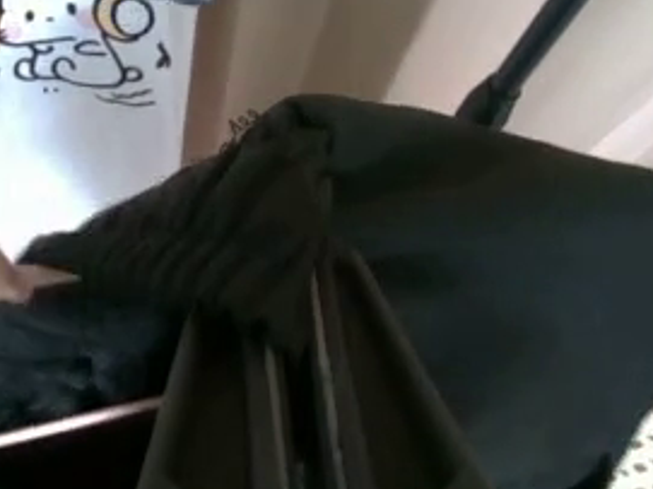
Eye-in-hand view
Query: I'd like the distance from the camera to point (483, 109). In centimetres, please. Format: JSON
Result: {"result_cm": 54.5}
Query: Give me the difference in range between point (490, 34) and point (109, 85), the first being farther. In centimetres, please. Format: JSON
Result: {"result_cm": 11.5}
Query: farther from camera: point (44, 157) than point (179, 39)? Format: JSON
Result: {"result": true}
